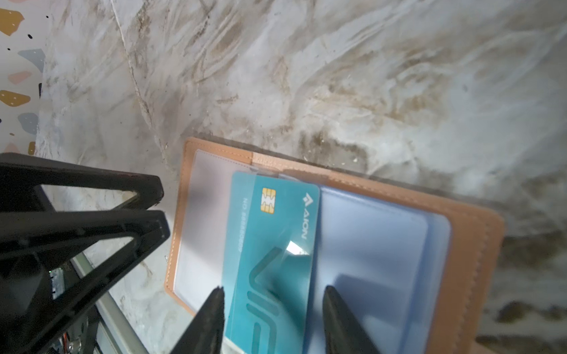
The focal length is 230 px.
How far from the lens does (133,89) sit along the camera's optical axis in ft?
0.66

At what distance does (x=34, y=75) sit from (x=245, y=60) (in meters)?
0.54

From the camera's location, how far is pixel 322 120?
0.11 m

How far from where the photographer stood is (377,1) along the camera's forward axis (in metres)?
0.09

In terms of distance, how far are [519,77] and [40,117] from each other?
1.925ft

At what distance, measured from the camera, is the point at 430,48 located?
0.09 m

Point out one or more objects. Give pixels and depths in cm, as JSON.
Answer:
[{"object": "teal VIP credit card", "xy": [270, 243], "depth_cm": 11.1}]

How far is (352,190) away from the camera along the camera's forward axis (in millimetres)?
96

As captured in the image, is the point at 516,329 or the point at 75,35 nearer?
the point at 516,329

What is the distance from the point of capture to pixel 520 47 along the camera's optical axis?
0.07 metres

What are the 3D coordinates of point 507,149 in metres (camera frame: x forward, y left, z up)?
(0.075, -0.071, 0.008)

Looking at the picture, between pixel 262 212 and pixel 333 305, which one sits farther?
pixel 262 212

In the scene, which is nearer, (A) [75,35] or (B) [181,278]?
(B) [181,278]

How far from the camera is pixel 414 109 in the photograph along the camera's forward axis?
0.09 meters

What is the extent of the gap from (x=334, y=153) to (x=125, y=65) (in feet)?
0.74

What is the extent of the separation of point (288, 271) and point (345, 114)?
71mm

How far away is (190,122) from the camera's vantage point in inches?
6.24

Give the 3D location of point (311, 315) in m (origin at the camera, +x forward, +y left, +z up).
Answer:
(0.102, -0.012, -0.057)
